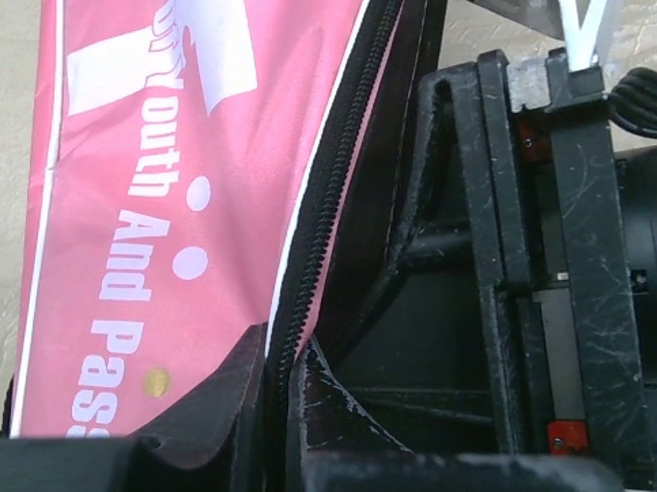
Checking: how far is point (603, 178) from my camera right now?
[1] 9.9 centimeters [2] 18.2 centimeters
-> 1
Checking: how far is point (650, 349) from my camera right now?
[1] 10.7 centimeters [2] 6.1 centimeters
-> 1
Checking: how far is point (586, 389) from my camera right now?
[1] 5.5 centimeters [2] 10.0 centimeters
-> 2
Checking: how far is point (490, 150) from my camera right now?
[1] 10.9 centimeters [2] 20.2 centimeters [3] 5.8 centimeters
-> 1
